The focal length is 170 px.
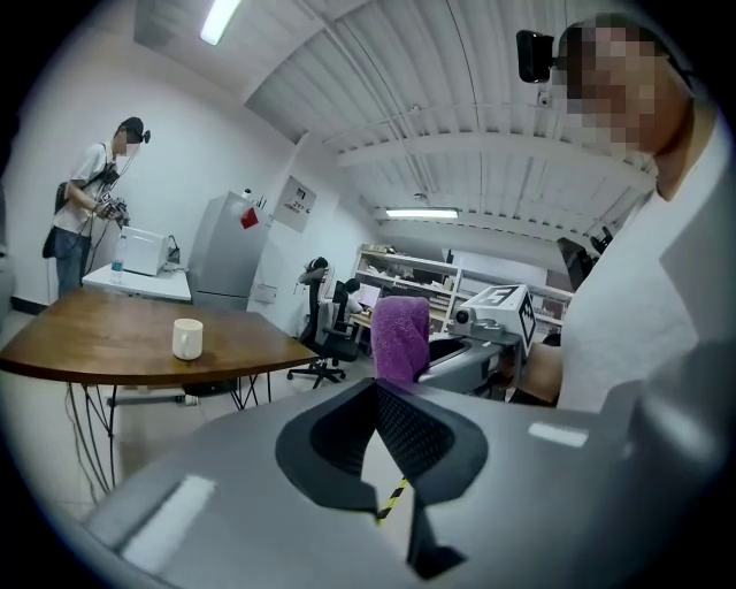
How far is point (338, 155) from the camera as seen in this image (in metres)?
2.38

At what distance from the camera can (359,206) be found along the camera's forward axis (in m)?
3.46

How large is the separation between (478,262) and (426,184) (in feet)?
6.36

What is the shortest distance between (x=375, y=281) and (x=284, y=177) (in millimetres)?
2608

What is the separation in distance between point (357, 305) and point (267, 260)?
1.42 m

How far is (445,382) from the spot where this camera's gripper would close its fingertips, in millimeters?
64

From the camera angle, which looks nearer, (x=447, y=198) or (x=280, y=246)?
(x=280, y=246)

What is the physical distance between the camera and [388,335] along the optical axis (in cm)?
13.6

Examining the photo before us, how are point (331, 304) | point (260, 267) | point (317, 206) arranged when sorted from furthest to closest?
point (317, 206), point (260, 267), point (331, 304)

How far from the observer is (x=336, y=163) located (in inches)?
95.23

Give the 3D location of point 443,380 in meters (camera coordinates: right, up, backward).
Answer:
(0.061, -0.074, -0.132)

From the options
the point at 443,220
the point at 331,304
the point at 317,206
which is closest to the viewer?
the point at 331,304

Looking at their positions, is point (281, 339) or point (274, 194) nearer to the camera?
point (281, 339)

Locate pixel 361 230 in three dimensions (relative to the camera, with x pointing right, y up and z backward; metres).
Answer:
(-0.221, 1.393, -3.726)

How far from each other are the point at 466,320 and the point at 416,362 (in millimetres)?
115

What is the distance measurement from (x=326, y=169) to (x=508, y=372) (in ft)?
10.14

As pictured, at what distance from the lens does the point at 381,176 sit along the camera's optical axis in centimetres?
273.8

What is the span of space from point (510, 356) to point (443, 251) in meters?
4.21

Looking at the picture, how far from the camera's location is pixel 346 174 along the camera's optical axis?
2.70 meters

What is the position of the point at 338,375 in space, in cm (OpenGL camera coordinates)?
(-41.5, -104.1, -204.1)

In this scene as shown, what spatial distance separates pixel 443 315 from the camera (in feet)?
8.90

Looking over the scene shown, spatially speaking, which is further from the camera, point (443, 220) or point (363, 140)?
point (443, 220)

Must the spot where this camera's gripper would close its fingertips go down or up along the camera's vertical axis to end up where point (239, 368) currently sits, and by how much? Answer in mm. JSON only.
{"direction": "down", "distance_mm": 175}

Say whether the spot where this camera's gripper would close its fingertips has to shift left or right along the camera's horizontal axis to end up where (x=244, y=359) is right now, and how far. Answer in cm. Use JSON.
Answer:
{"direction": "left", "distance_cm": 42.8}

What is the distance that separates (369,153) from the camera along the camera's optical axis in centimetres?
208.5

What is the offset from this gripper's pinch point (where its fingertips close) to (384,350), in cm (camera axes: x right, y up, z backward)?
(0.3, 0.7, -2.6)

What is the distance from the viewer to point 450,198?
2.74 metres
